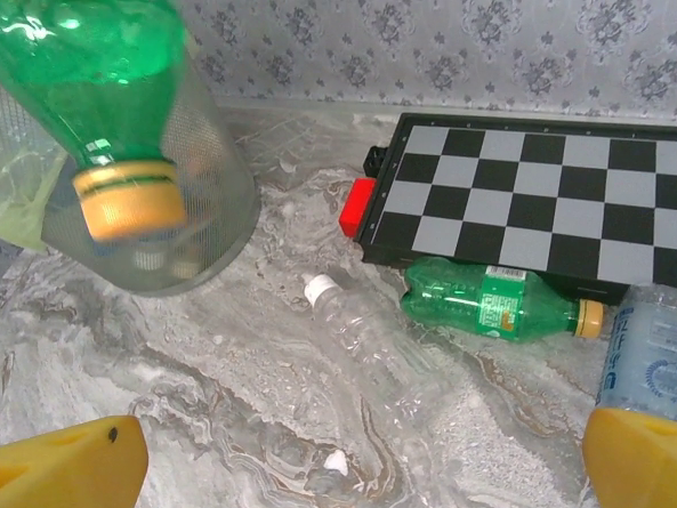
Operator: If the centre marker had to be moved to sit on the green bottle at [493, 301], should the marker go right or left?
Robot: right
Operator: A person facing the same way as the camera: which side of the white cap at [321, 282] is the green bottle at [493, 301] on for them, left or right?
Robot: right
Operator: If only the right half of the picture were blacked out, would the checkerboard at [603, 208] be mostly blacked out too?
Robot: yes
